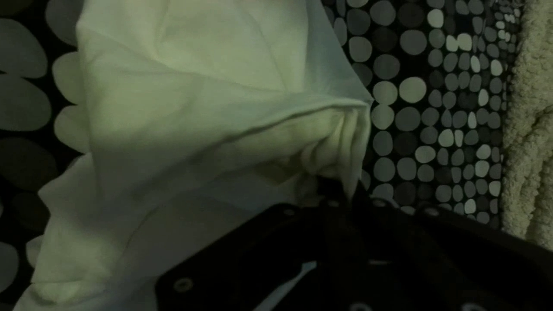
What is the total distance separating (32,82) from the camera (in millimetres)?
218

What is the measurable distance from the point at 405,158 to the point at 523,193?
7.71 inches

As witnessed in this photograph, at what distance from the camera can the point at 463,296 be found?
7.2cm

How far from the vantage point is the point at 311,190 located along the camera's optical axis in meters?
0.168

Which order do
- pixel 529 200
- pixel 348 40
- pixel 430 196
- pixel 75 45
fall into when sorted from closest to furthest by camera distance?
pixel 75 45 < pixel 348 40 < pixel 430 196 < pixel 529 200

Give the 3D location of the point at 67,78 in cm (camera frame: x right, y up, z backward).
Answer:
(-14.7, 5.4, -22.4)

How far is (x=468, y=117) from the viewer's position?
39.5cm

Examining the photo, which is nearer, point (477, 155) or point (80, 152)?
point (80, 152)

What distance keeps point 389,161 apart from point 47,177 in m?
0.326

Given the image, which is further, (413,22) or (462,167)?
(462,167)

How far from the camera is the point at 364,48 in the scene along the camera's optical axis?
0.351 m

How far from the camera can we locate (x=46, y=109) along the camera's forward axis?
224 mm

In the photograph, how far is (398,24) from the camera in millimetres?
353

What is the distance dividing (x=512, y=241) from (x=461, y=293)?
46 millimetres

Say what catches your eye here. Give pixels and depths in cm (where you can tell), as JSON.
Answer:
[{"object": "bed cover", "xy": [415, 42], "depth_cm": 35.4}, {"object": "towel", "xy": [194, 86]}]

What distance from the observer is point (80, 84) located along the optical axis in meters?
0.227

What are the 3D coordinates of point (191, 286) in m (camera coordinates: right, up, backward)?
(-0.023, -0.035, -0.084)

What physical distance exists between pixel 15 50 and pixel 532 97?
0.553 m
